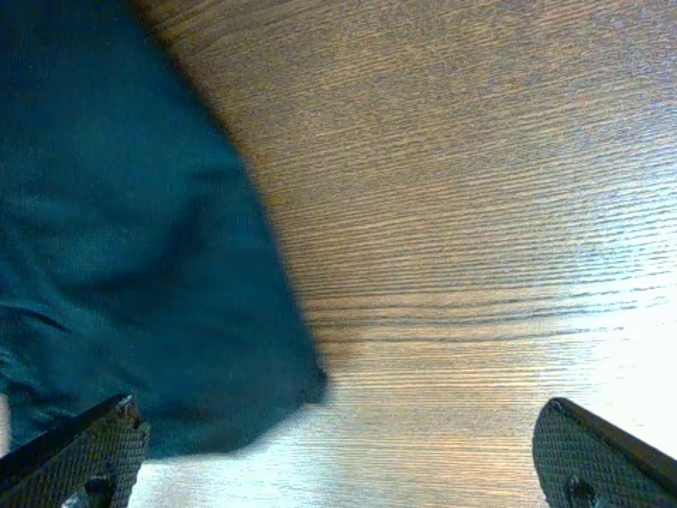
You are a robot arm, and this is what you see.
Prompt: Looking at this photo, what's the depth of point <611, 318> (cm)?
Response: 20.7 cm

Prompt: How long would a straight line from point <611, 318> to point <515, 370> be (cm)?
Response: 5.2 cm

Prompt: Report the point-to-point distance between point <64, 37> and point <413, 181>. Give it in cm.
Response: 19.0 cm

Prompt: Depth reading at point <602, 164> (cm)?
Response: 18.5 cm

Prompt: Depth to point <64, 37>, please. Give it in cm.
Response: 22.8 cm

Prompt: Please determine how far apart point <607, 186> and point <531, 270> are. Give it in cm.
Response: 4.7 cm

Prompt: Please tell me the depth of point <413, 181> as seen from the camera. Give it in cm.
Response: 21.1 cm

